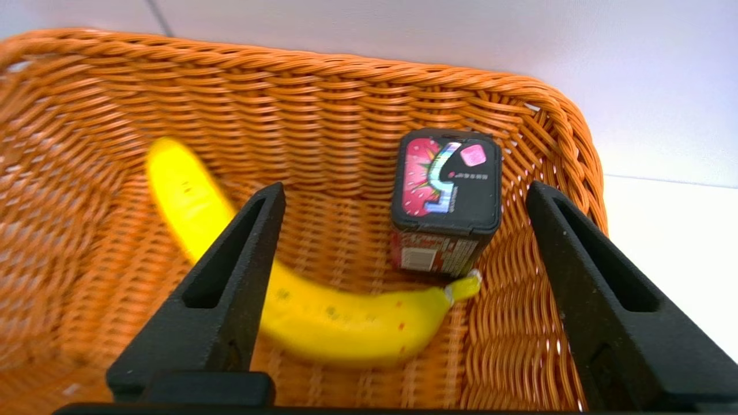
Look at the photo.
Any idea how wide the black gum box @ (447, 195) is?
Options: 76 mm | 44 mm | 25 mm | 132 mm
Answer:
44 mm
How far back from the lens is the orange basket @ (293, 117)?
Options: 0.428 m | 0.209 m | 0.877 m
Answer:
0.209 m
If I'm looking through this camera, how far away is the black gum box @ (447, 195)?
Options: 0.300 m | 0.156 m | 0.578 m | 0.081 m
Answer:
0.156 m
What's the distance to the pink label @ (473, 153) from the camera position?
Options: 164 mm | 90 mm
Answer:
164 mm
